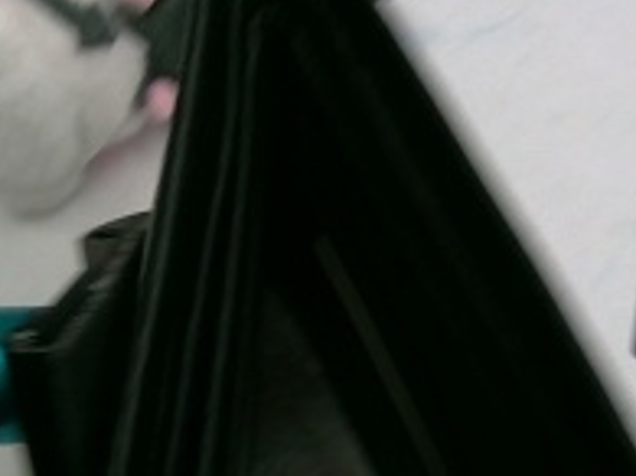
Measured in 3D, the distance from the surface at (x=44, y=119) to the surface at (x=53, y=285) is 0.04 meters.
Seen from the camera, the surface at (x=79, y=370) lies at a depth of 0.08 meters.
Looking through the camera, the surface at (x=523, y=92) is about 0.22 meters away.
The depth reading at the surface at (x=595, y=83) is 0.23 meters.
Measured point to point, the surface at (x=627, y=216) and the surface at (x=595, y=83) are 0.05 meters apart.
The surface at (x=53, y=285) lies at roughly 0.17 meters from the camera.
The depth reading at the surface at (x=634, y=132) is 0.22 meters.
